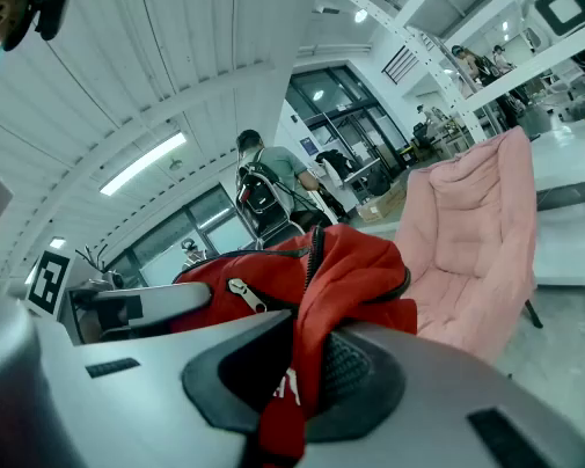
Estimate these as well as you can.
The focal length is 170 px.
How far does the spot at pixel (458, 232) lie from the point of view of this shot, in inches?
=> 24 in
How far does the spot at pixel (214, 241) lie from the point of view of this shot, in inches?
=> 134 in
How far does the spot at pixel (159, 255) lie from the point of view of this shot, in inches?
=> 127 in
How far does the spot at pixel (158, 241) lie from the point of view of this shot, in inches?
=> 128 in
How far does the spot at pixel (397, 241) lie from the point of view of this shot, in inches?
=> 32 in
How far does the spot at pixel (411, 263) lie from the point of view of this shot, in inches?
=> 29 in
